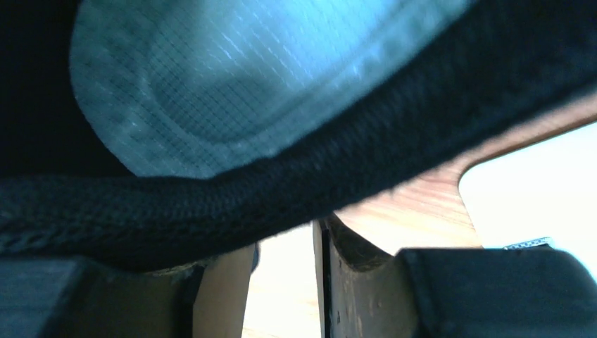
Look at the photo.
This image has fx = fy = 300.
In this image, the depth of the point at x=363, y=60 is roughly 108 millimeters.
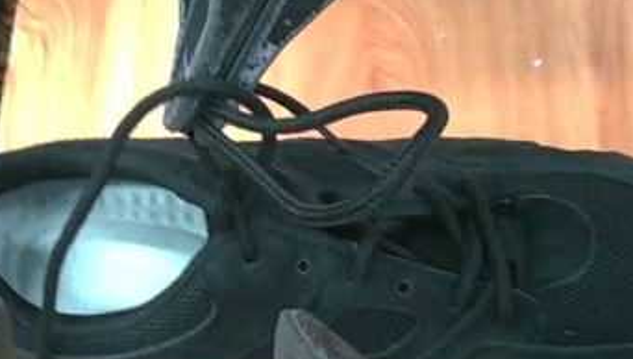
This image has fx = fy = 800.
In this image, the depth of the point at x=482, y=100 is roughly 346 millimeters.
